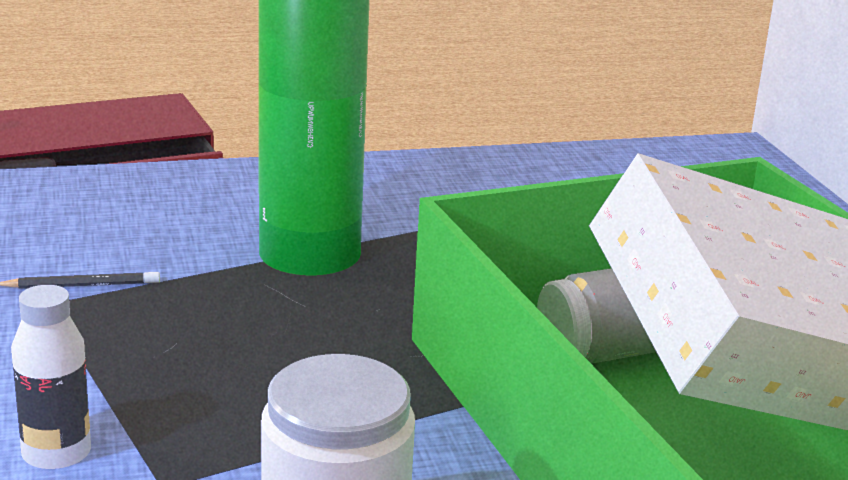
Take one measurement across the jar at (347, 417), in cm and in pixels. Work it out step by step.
True span ≈ 8.8 cm
Endpoints: (262, 417), (414, 417)
Span in pixels = 414 − 262 = 152 px
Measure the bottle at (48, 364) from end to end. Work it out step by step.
True span ≈ 12.1 cm
Endpoints: (42, 285), (58, 467)
Span in pixels = √((58 − 42)² + (467 − 285)²) = 183 px
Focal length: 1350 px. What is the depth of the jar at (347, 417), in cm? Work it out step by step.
Depth = focal length × true span / span in pixels = 1350 × 8.8 / 152 = 78.2 cm
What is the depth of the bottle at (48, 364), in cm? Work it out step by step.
Depth = focal length × true span / span in pixels = 1350 × 12.1 / 183 = 89.3 cm
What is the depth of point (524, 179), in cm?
134.0
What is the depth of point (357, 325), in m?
1.06
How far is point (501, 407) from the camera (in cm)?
90.0
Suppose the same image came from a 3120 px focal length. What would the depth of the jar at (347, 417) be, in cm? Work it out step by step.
Depth = focal length × true span / span in pixels = 3120 × 8.8 / 152 = 180.6 cm
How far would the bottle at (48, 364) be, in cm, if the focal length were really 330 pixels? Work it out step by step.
Depth = focal length × true span / span in pixels = 330 × 12.1 / 183 = 21.8 cm
